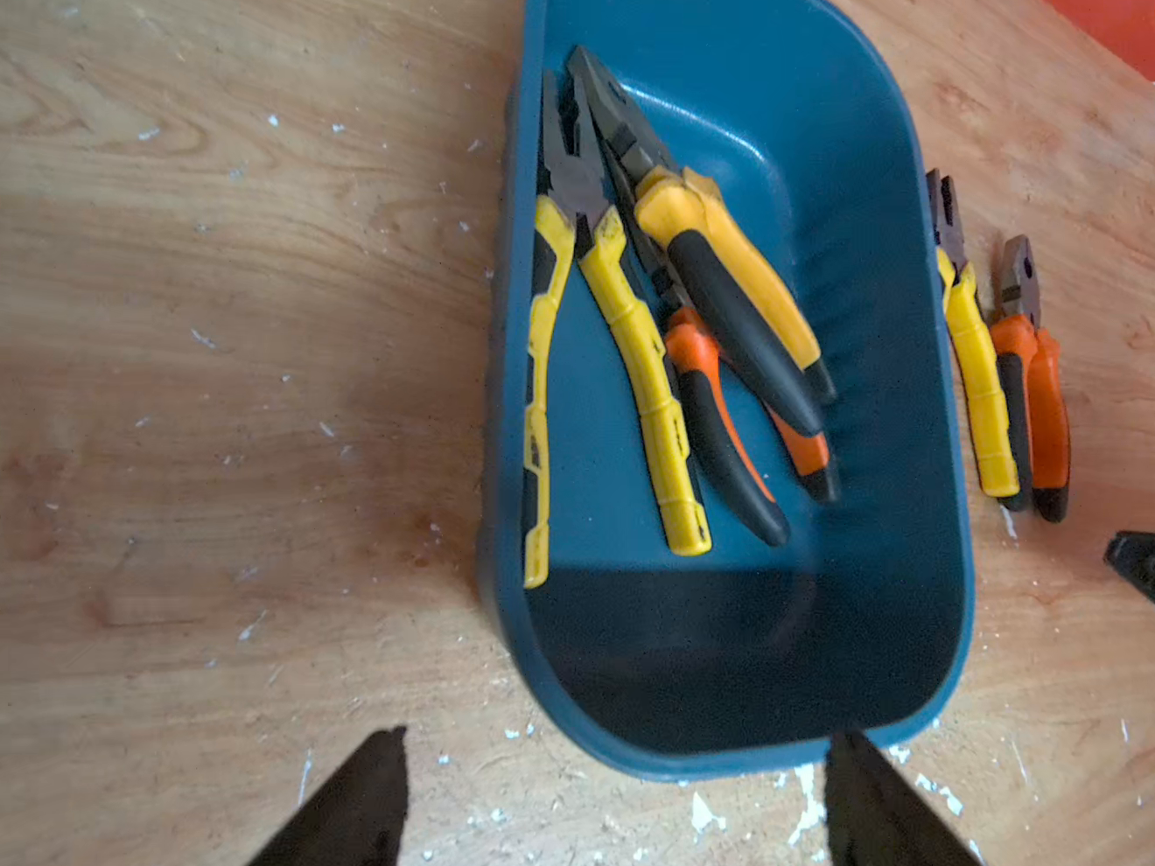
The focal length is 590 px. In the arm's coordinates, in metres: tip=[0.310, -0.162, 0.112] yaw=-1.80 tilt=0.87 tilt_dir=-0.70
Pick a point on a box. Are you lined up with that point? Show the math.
Box: pixel (759, 78)
Going straight down, the gripper lands at: (455, 690)
Error right in the image ≈ 0.105 m
Error up in the image ≈ 0.224 m
Image right, in the arm's axes = (cos(yaw), sin(yaw)) = (cos(-1.80), sin(-1.80)) = (-0.227, -0.974)
Image up, in the arm's axes = (-sin(yaw), cos(yaw)) = (0.974, -0.227)
Move = error right * image right + error up * image up = 0.105 * (-0.227, -0.974) + 0.224 * (0.974, -0.227) = (0.194, -0.153) m
Goal = tip + move = (0.310, -0.162) + (0.194, -0.153) = (0.504, -0.315) m
Length of the move = sqrt(0.194^2 + (-0.153)^2) = 0.247 m
Lined up (within 0.02 m)? 0.247 >= 0.02, so no
